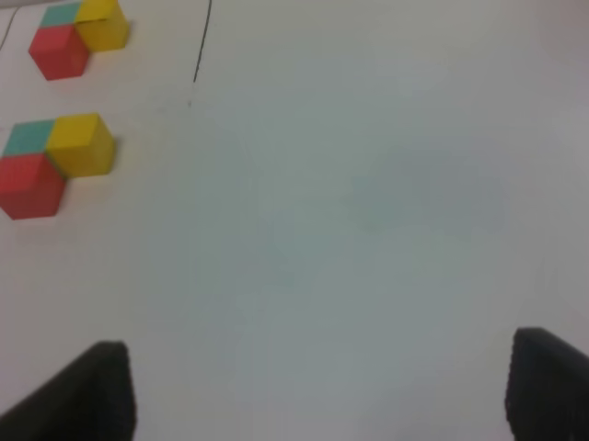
Could you tell me how far to the left or right the teal cube at (29, 137) is from the fingers (cm)?

20.4 cm to the left

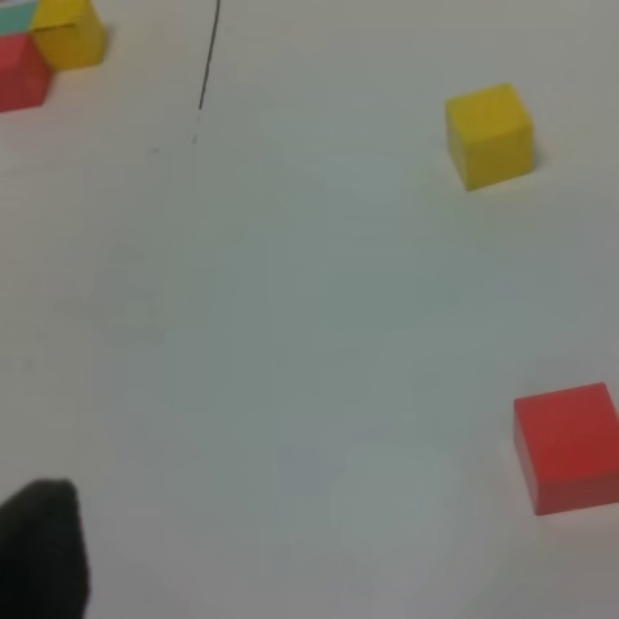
Could you tell me how far to the left or right the red block at (569, 435) is from the fingers (cm)?

9.6 cm to the right

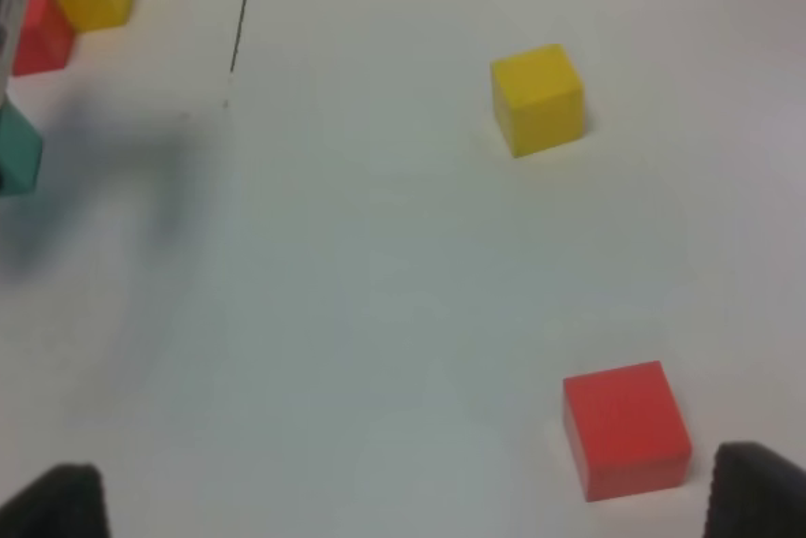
Could you tell me how far to the left or right the red block at (622, 417) is from the fingers (cm)?

9.6 cm to the right

